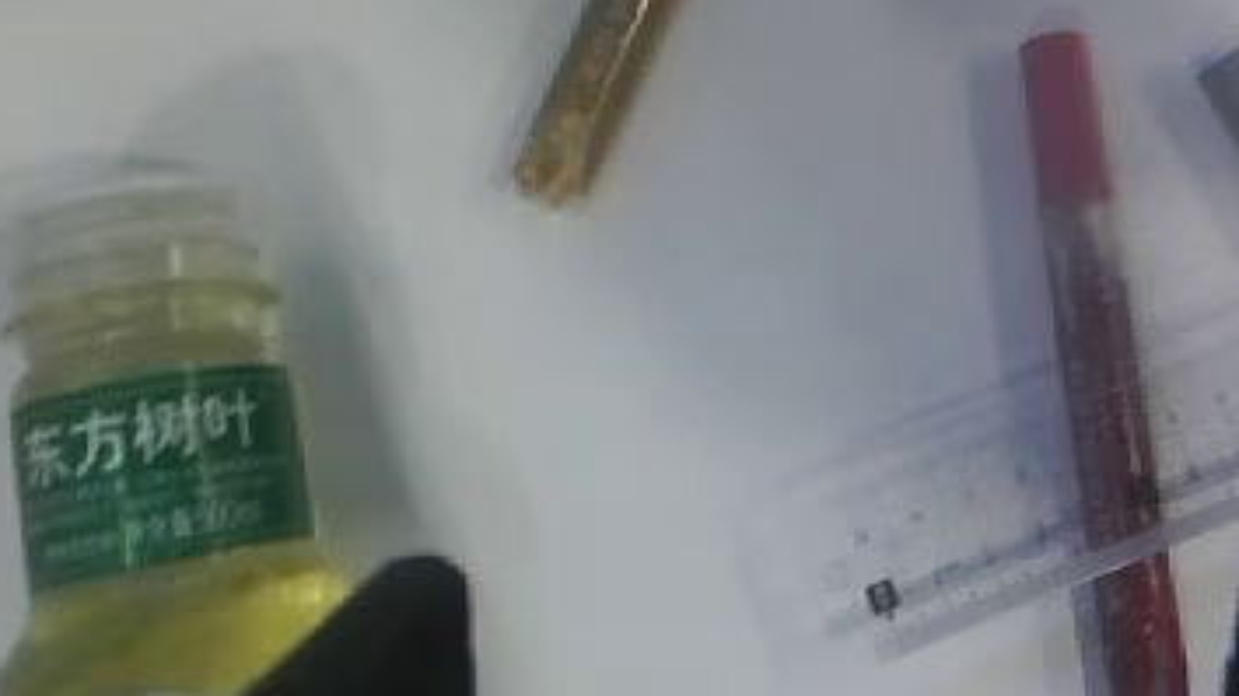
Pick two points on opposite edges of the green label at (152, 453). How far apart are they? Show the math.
Physical size ≈ 2.7 cm
Edge pixels: (138, 380), (175, 561)
Size in pixels = sqrt((175 - 138)^2 + (561 - 380)^2) = 185 px
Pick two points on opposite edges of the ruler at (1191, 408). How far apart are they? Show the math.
Physical size ≈ 3.7 cm
Edge pixels: (1158, 325), (1235, 517)
Size in pixels = sqrt((1235 - 1158)^2 + (517 - 325)^2) = 207 px
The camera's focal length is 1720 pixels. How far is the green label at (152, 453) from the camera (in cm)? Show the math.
Distance = focal length * physical size / size in pixels = 1720 * 2.7 / 185 = 25.1 cm
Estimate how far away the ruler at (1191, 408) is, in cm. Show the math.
Distance = focal length * physical size / size in pixels = 1720 * 3.7 / 207 = 30.7 cm
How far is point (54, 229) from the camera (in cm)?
25.9
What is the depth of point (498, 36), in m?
0.32
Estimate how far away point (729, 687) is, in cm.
30.3
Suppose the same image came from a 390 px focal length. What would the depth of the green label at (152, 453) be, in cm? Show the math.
Distance = focal length * physical size / size in pixels = 390 * 2.7 / 185 = 5.7 cm
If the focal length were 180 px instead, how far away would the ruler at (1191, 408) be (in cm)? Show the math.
Distance = focal length * physical size / size in pixels = 180 * 3.7 / 207 = 3.2 cm
